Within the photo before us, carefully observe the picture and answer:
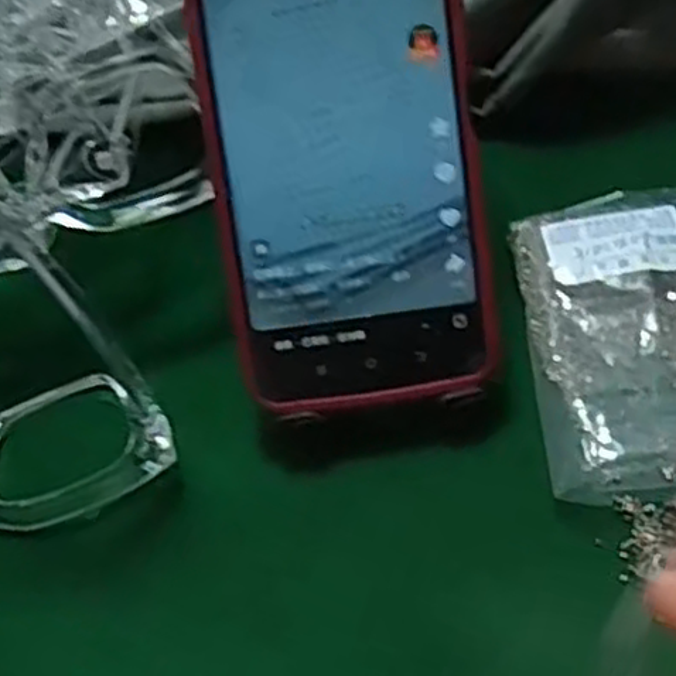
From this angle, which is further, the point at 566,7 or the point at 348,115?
the point at 566,7

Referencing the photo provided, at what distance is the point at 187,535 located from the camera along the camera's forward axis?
30.7 cm

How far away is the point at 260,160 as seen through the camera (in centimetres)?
29.1

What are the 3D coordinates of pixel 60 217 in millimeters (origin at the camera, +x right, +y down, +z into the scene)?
(-86, -38, 301)

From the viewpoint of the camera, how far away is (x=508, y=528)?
295mm

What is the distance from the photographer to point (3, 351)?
1.150 ft

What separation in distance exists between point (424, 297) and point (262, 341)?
2.06 inches

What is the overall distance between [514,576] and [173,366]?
0.134m

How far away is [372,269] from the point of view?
297 millimetres

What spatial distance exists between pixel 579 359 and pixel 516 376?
21 millimetres

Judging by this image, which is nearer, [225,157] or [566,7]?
[225,157]

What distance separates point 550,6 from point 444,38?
8.9 cm

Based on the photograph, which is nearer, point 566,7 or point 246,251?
point 246,251

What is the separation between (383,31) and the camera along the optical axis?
286 mm

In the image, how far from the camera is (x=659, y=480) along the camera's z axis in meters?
0.294

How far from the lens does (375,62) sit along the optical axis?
0.288 m

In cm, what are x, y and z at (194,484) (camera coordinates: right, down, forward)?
(-4.6, 4.8, 31.3)

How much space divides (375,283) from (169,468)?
0.090 meters

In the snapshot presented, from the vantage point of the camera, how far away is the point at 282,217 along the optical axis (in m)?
0.292

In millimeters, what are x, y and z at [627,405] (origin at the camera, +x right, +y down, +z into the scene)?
(95, 22, 310)
